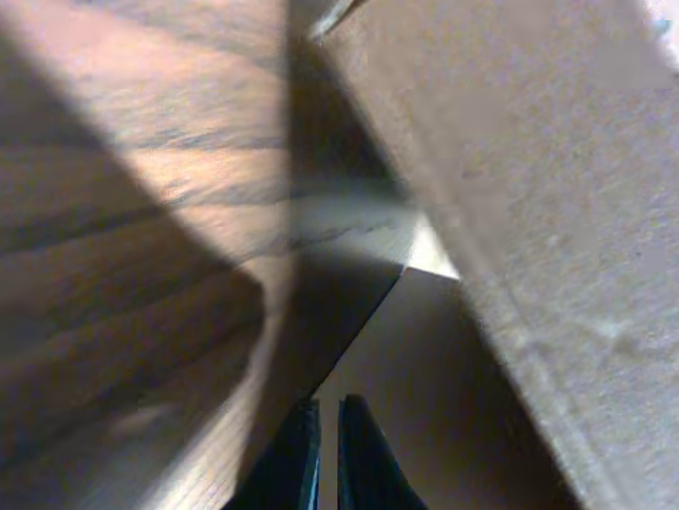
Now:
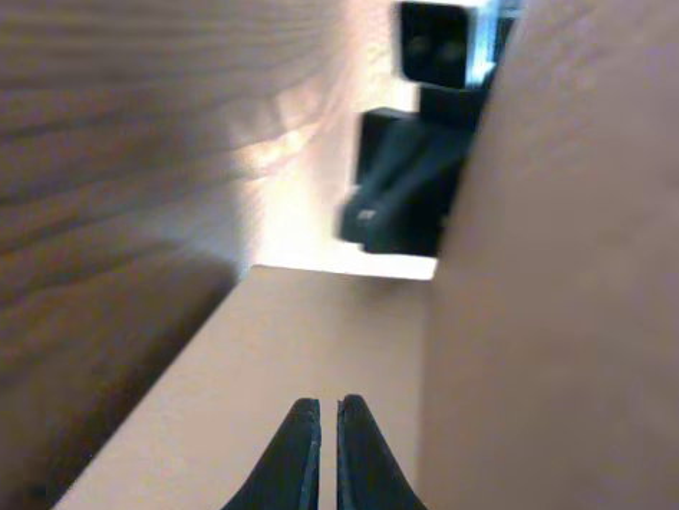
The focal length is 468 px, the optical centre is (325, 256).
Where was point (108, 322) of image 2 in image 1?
[350, 282]
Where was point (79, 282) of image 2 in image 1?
[352, 238]
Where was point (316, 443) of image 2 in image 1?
on the gripper
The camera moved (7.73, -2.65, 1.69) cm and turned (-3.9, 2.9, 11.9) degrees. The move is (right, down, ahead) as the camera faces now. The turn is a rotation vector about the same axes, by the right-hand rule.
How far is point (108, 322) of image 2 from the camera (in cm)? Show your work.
Same point in image 1: (350, 282)
Lens distortion: small
With the camera's turn undone = (350, 282) rotated by (3.9, -2.9, -11.9) degrees = (328, 247)
Disparity in x = 328 - 108 = 220 px
Pixels from centre = 328 - 325 = 3 px
Depth = (focal length * move right - pixels from centre * move ahead) / disparity = (468 * 7.73 - 3 * 1.69) / 220 = (3617.64 - 5.07) / 220 = 3612.57 / 220 = 16.4 cm
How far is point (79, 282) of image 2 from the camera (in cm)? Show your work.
Same point in image 1: (352, 238)
Lens distortion: small
With the camera's turn undone = (352, 238) rotated by (3.9, -2.9, -11.9) degrees = (321, 203)
Disparity in x = 321 - 79 = 242 px
Pixels from centre = 321 - 325 = -4 px
Depth = (focal length * move right - pixels from centre * move ahead) / disparity = (468 * 7.73 - (-4) * 1.69) / 242 = (3617.64 - (-6.76)) / 242 = 3624.4 / 242 = 15.0 cm
